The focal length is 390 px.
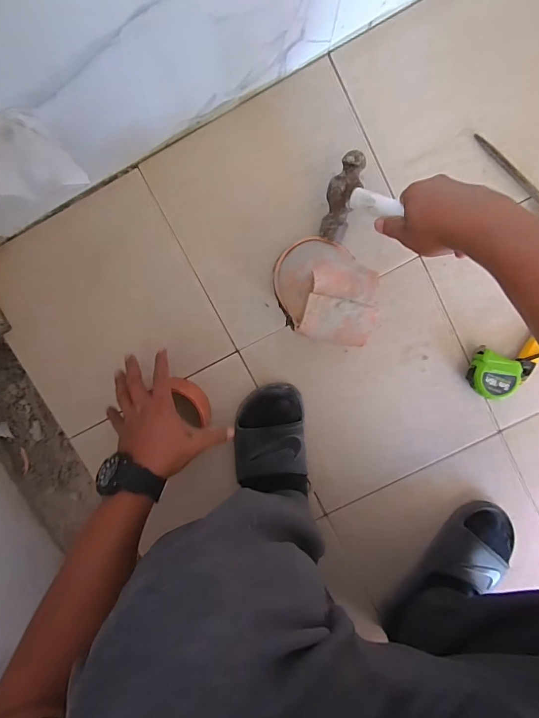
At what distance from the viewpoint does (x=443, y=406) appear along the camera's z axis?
0.595 meters

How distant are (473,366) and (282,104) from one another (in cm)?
45.5

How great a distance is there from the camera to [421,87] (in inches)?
20.55

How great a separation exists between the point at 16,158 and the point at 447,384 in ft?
1.940

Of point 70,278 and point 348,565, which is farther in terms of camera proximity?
point 348,565

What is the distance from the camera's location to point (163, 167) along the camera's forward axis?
0.542 meters

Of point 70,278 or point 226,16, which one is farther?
point 70,278

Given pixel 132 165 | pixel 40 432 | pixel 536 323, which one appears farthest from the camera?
pixel 40 432

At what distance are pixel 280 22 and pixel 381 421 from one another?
0.521 m

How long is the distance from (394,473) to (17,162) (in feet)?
2.049

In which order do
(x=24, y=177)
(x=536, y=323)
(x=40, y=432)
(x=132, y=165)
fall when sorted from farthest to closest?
1. (x=40, y=432)
2. (x=132, y=165)
3. (x=24, y=177)
4. (x=536, y=323)

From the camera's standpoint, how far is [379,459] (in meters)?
0.622

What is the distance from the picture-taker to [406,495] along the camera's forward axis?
0.634 meters

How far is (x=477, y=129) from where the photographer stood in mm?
527

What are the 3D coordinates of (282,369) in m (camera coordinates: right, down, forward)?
(0.019, 0.016, 0.585)

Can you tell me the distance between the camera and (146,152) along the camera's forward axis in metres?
0.534

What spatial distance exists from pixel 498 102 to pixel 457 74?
0.066 m

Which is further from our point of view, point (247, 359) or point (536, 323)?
point (247, 359)

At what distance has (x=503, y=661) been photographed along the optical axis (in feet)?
1.279

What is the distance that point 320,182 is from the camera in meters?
0.545

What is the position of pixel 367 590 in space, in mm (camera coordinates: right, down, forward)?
(161, 381, 641)

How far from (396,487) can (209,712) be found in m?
0.525

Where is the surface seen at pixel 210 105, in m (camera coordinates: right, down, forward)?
(-0.075, -0.322, 0.492)
